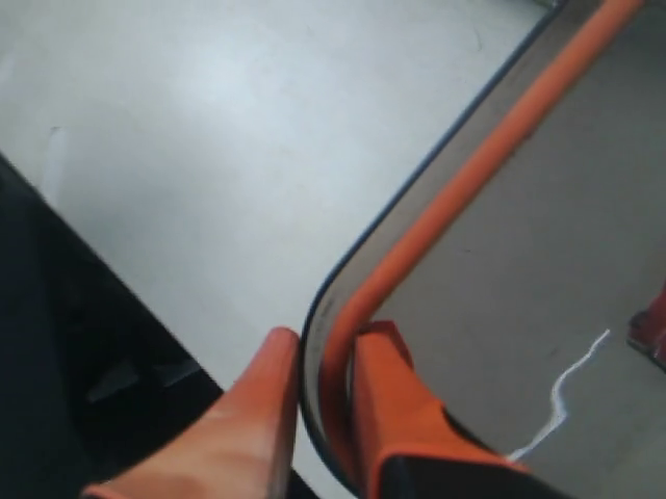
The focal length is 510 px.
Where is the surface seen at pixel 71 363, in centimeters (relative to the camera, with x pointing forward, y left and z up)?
(42.5, 21.3, -11.1)

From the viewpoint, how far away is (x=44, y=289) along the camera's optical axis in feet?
1.319

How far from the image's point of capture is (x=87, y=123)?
16.58 inches

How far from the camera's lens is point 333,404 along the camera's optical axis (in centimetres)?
10.7

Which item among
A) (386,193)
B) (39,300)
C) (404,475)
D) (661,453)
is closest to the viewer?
(404,475)

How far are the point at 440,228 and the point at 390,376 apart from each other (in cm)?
2.9

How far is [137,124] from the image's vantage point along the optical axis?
40.6 cm

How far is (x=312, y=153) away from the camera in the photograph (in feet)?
1.162

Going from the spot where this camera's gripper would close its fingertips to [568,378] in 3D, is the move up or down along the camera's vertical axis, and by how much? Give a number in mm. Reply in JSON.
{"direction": "down", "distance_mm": 48}

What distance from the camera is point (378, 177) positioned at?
33.5cm

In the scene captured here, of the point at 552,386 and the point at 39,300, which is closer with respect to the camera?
the point at 552,386

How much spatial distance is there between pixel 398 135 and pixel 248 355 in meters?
0.174

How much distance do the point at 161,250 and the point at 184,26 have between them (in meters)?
0.182

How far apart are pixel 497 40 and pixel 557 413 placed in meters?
0.226

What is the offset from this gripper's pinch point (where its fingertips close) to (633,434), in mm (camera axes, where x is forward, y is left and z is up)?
(140, -152, -72)

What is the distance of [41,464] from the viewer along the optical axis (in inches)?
15.38

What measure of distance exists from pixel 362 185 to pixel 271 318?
0.349 feet

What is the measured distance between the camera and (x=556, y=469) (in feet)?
0.874

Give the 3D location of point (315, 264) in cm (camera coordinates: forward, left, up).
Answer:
(33.6, 1.0, -2.4)

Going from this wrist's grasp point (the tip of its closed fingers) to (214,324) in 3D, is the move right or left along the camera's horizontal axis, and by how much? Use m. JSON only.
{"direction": "left", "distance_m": 0.079}

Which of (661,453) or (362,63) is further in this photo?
(362,63)

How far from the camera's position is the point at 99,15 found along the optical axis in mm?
443

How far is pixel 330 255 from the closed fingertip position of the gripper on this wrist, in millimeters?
214

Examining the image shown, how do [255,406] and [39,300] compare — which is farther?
[39,300]

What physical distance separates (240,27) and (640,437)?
369 millimetres

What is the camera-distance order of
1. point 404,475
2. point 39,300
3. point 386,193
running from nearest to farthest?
point 404,475 → point 386,193 → point 39,300

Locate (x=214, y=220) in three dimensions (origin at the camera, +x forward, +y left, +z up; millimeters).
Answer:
(366, 83, 5)
